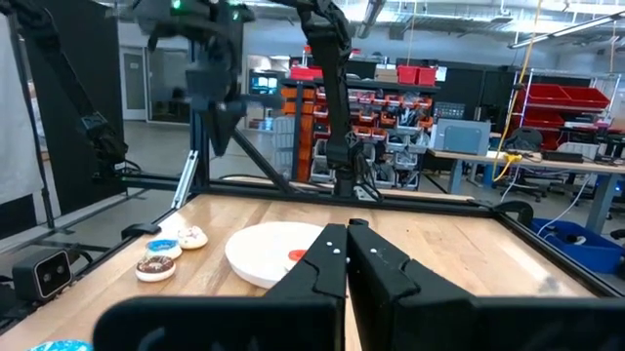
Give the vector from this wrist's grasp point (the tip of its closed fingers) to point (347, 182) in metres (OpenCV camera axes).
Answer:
(0.068, -0.006, 0.659)

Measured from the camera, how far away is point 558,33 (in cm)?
444.1

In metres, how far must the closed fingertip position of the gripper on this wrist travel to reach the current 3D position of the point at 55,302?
0.424

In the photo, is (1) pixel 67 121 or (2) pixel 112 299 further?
(1) pixel 67 121

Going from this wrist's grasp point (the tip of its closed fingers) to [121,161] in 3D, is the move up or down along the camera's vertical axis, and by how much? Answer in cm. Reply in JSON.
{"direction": "up", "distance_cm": 6.0}

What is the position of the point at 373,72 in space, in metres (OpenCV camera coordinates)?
(0.474, -0.848, 2.540)

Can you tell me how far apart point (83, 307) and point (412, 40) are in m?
5.200

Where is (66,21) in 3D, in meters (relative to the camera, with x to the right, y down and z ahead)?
(-1.820, -1.145, 2.291)

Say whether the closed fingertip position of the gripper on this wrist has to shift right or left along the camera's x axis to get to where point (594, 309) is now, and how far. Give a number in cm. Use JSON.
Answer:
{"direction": "right", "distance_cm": 2.1}

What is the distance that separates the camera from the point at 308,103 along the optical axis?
2.862 meters

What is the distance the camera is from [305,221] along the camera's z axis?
2.142ft

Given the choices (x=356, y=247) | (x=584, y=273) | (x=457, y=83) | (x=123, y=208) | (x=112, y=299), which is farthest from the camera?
(x=457, y=83)

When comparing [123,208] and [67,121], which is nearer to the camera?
[67,121]

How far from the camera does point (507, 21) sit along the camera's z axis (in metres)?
4.515

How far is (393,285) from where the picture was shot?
0.205 ft

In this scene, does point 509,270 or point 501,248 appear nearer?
point 509,270

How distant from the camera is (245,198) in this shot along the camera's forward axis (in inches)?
30.36

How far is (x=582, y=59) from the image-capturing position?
14.969ft

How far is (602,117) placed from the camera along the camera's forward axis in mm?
3479

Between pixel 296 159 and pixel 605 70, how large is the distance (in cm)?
487.1

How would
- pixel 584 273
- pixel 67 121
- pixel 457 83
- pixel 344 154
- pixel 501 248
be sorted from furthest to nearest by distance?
1. pixel 457 83
2. pixel 67 121
3. pixel 344 154
4. pixel 501 248
5. pixel 584 273

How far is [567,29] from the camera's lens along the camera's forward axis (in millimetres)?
4413

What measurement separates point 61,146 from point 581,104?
16.266ft

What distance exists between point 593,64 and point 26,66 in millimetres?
6516

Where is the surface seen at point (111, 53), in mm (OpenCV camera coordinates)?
(-1790, -1100, 2754)

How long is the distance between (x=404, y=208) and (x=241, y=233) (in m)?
0.412

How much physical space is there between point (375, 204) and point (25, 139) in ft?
8.068
